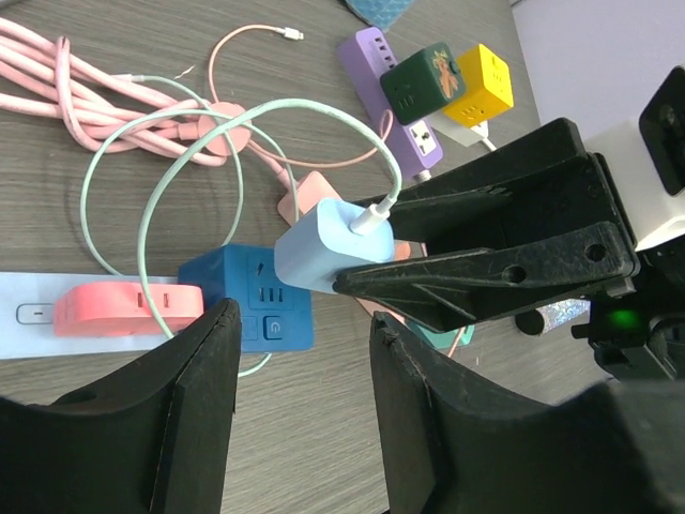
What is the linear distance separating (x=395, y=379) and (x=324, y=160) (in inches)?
14.24

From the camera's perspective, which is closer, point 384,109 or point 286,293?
point 286,293

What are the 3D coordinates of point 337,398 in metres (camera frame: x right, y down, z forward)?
(-0.005, 0.119, 0.387)

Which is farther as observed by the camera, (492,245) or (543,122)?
(543,122)

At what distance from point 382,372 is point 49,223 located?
24.3 centimetres

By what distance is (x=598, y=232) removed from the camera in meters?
0.199

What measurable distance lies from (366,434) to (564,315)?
0.376m

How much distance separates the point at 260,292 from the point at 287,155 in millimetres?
189

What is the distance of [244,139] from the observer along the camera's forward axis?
1.047ft

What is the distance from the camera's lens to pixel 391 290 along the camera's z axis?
0.225m

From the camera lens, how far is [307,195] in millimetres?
378

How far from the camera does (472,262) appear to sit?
21.4 centimetres

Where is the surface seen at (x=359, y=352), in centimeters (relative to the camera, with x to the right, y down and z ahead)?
(1.4, 8.6, 41.6)

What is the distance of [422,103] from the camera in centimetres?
45.7

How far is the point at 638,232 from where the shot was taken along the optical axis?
0.214 m

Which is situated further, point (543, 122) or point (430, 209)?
point (543, 122)

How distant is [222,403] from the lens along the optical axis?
0.111m

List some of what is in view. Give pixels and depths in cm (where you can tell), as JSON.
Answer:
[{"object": "pink plug", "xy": [123, 306], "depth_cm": 20.3}, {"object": "cube", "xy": [247, 311]}]
